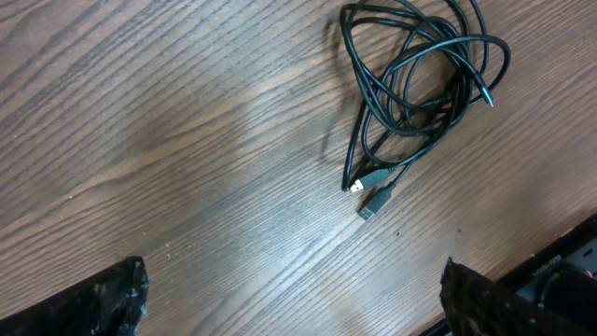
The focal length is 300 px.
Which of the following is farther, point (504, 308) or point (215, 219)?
point (215, 219)

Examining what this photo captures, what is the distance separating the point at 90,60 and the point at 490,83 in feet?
1.218

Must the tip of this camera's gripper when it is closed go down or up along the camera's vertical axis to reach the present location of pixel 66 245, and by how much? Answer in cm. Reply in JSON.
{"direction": "down", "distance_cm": 3.2}

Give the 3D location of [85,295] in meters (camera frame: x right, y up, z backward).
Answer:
(-0.049, -0.029, -0.069)

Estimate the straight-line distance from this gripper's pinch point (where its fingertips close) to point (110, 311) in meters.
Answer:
0.051

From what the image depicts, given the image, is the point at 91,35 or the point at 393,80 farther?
the point at 393,80

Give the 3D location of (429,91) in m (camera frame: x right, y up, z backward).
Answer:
(0.131, 0.077, -0.304)

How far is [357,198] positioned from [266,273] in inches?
4.78

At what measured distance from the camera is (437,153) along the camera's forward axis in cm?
32.5

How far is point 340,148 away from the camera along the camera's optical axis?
296 millimetres

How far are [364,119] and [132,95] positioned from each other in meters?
0.204

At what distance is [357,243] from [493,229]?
0.600ft

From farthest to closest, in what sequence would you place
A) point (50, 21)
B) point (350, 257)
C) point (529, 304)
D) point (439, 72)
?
1. point (350, 257)
2. point (439, 72)
3. point (50, 21)
4. point (529, 304)

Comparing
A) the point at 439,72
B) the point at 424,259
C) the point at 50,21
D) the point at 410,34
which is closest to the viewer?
the point at 50,21

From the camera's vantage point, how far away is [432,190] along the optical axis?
0.335 m

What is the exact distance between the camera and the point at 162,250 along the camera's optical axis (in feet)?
0.916

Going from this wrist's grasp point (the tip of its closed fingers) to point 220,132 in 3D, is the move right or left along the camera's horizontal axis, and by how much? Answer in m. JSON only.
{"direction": "left", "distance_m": 0.068}

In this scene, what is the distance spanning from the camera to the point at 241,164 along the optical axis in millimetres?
277

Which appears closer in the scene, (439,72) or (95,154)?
(95,154)

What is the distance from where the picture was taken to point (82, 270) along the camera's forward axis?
266mm

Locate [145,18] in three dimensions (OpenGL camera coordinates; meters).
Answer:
(-0.118, 0.115, -0.231)

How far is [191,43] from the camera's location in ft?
0.795

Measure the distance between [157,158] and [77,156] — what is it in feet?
0.196

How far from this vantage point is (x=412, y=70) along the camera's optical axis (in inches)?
11.46

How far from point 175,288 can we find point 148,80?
0.193 m

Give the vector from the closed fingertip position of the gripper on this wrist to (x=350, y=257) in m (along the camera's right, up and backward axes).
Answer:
(0.056, -0.063, -0.235)

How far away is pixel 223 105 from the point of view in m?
0.260
